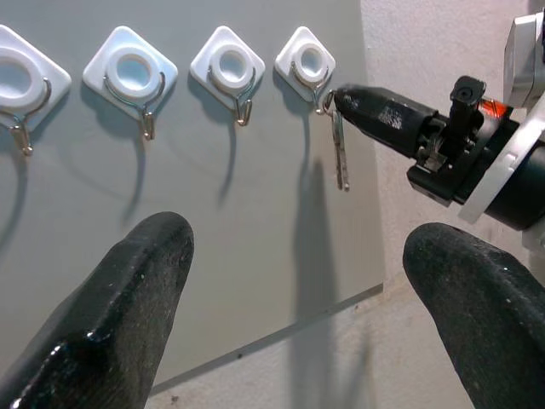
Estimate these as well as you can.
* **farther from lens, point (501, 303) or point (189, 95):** Point (189, 95)
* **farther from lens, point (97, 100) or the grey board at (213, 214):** The grey board at (213, 214)
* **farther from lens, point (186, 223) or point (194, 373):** Point (194, 373)
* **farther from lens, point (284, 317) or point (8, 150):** Point (284, 317)
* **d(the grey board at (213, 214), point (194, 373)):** 11.4 centimeters
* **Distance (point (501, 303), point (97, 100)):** 20.7 centimeters
